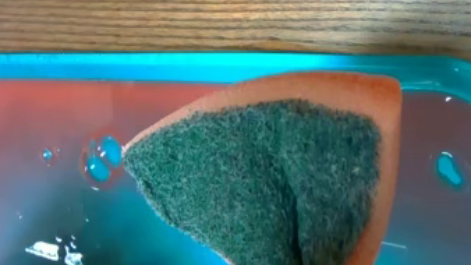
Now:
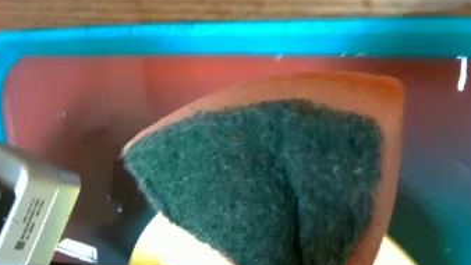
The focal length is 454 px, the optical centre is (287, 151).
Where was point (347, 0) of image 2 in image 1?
[183, 34]
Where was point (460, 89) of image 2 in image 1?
hidden
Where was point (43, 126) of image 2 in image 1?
out of view
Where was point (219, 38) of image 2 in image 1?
[83, 66]
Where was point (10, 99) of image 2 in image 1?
out of view
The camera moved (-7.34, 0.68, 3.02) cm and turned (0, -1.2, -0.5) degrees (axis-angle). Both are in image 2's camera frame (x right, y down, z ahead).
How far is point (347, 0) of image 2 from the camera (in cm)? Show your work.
Same point in image 1: (183, 34)
Lens distortion: small
With the camera's turn undone = (183, 34) rotated by (0, 1.2, 0.5) degrees = (194, 34)
Parallax in x = 194 - 347 = -153 px
Pixels from centre = 194 - 287 = -93 px
Depth = (focal length * move right - pixels from centre * move ahead) / parallax = (454 * (-7.34) - (-93) * 3.02) / (-153) = (-3332.36 - (-280.86)) / (-153) = -3051.5 / (-153) = 19.9 cm
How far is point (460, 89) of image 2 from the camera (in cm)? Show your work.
Same point in image 1: hidden, so can't triangulate
Depth ≈ 18.5 cm
